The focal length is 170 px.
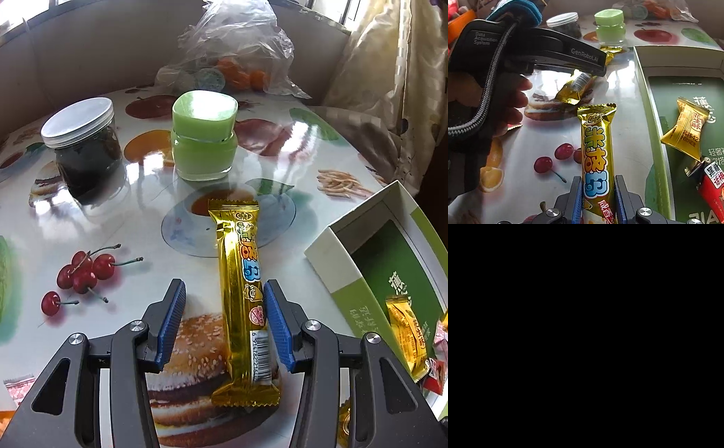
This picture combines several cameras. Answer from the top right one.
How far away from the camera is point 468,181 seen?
0.330ft

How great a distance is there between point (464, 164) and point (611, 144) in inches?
4.59

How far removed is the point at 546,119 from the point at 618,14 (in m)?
0.218

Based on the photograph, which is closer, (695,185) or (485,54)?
(485,54)

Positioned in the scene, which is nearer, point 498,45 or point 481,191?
point 498,45

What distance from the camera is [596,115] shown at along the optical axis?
13.2cm

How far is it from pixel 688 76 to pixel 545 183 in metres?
0.220

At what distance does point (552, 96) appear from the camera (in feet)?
0.727

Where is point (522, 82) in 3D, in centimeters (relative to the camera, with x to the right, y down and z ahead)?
(-5.6, -2.8, 13.8)

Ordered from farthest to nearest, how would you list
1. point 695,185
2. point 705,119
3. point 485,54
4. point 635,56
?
point 635,56 > point 705,119 > point 695,185 > point 485,54

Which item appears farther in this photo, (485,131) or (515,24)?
(485,131)

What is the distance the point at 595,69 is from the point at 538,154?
0.335 ft

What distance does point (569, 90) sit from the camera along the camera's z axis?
0.191m

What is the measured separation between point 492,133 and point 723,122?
229 mm

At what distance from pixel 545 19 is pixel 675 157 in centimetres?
63.7

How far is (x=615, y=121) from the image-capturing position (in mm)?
170

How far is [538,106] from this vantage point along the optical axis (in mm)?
214

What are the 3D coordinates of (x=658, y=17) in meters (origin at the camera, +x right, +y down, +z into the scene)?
(0.194, -0.278, 0.377)

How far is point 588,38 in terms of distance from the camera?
34.1 cm

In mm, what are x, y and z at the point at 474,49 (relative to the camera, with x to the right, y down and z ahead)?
(-64, -39, 74)

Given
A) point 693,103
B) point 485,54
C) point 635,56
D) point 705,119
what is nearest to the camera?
point 485,54

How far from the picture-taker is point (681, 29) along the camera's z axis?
0.317 m

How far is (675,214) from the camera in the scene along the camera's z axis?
0.093m
